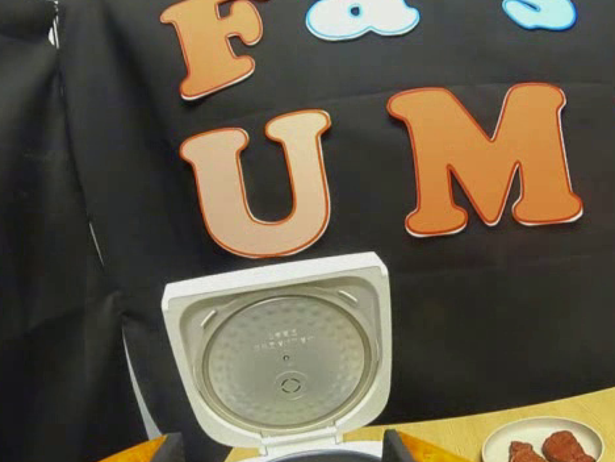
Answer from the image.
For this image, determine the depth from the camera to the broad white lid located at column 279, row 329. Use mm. 439
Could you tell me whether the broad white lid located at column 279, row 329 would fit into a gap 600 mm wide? Yep
